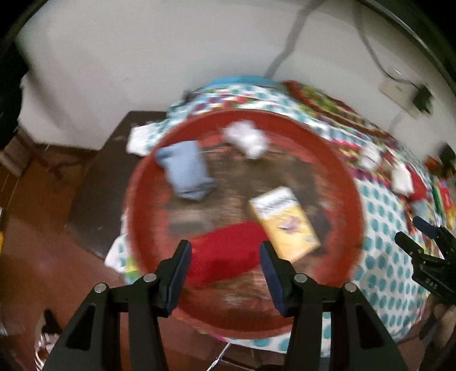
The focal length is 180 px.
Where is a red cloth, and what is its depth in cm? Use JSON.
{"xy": [228, 254], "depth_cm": 16.2}
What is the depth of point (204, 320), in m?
0.146
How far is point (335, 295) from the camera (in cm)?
6.2
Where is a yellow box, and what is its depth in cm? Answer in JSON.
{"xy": [285, 219], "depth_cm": 19.5}
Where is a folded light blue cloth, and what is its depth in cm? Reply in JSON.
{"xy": [185, 171], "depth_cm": 20.5}
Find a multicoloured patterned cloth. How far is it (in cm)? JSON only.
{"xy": [336, 114], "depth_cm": 33.7}
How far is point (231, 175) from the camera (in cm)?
25.4
